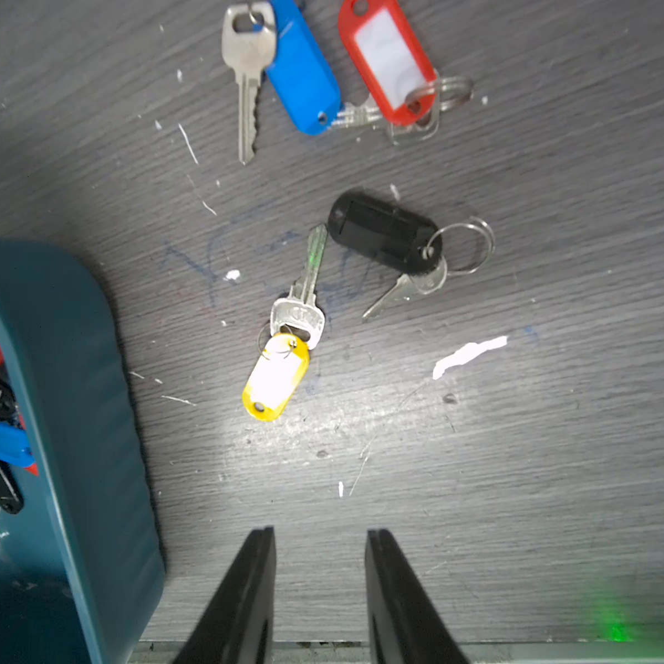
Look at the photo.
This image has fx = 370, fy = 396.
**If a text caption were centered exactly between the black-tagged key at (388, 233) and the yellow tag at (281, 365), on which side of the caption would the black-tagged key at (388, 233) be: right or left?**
right

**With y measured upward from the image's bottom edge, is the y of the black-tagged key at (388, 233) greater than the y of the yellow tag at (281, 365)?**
yes

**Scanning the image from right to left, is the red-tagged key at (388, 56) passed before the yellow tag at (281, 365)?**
yes

